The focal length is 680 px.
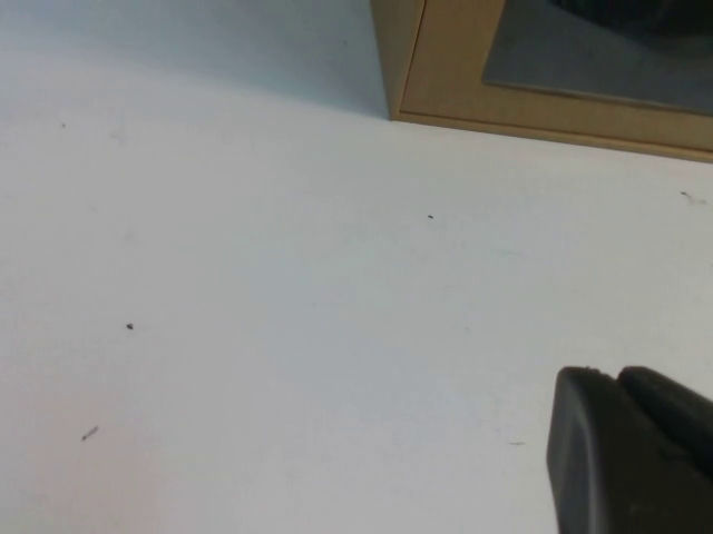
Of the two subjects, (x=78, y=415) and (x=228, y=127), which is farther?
(x=228, y=127)

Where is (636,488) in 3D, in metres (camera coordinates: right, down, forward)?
(0.032, 0.025, 0.079)

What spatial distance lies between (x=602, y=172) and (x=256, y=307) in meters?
0.23

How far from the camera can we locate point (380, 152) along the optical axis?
1.274ft

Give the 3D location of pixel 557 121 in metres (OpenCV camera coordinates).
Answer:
(0.117, -0.089, 0.401)

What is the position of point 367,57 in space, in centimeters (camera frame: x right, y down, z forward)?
(0.6, -14.9, 46.7)

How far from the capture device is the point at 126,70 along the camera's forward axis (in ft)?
1.33

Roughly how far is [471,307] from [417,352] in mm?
40

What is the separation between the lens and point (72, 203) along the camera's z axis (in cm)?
31.7

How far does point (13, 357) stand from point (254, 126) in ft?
0.62

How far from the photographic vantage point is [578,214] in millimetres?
375

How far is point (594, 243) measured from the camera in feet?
1.18

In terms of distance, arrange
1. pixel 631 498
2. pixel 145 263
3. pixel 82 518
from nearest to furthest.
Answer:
pixel 631 498 < pixel 82 518 < pixel 145 263

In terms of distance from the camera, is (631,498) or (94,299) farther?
(94,299)

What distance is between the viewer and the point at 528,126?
40.3 centimetres

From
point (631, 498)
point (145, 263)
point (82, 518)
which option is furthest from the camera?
point (145, 263)

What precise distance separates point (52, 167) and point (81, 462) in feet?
0.54

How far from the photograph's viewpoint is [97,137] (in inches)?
13.99

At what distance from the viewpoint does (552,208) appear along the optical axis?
375 mm

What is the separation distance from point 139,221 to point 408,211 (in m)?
0.13

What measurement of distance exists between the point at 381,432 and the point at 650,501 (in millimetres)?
182

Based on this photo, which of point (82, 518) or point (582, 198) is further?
point (582, 198)

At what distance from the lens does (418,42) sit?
367 millimetres
